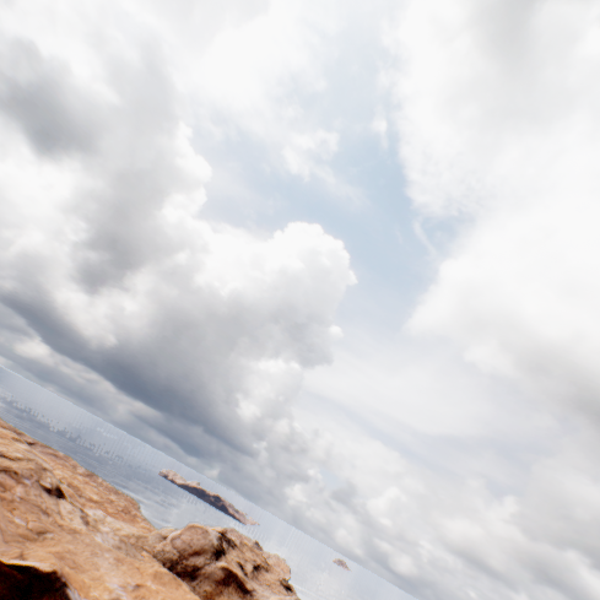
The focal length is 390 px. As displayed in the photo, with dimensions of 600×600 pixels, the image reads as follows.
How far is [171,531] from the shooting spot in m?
44.9

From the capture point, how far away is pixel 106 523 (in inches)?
1685

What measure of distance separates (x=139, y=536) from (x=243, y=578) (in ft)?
42.8

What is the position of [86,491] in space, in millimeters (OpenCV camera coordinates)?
(-27081, 24318, 48042)

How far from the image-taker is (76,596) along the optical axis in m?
19.1

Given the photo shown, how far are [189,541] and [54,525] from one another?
63.1 feet

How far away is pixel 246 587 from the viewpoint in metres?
38.3

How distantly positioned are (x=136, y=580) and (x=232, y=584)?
17.1m

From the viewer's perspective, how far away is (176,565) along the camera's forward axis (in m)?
40.1

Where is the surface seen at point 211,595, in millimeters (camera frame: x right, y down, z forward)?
(-8834, 29316, 37498)

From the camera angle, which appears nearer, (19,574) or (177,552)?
(19,574)

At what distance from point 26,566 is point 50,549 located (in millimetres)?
6811

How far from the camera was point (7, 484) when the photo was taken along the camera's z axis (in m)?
26.4

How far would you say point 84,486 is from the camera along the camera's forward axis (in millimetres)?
48876

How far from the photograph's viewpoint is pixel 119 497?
53.0 meters

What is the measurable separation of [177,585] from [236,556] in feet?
68.7

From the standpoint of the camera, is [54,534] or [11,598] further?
[54,534]

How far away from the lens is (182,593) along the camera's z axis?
2731 cm

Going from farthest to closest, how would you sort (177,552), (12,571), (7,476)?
(177,552), (7,476), (12,571)

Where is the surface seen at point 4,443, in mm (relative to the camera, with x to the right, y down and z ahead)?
(-24361, 11891, 31235)

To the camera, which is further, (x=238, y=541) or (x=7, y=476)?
(x=238, y=541)

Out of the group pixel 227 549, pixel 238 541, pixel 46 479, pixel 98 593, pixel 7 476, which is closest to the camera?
pixel 98 593

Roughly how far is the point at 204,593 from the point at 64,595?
79.1ft
